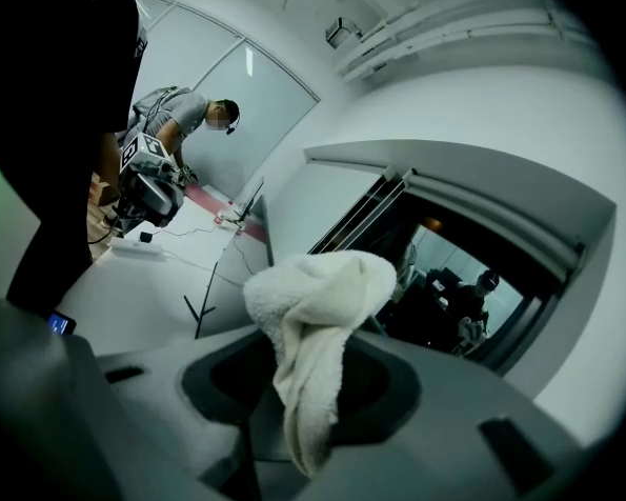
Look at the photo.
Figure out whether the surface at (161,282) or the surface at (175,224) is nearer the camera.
Pretty sure it's the surface at (161,282).
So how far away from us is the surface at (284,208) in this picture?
Estimated at 145.7 cm.
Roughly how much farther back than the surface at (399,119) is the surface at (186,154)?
Depth difference is 66.6 cm.
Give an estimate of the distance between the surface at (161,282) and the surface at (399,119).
Somewhere around 127.7 cm.
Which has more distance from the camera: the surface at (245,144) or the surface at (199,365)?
I'd go with the surface at (245,144).
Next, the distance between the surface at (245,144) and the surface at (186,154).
67.2 cm
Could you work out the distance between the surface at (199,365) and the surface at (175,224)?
Close to 98.9 cm.
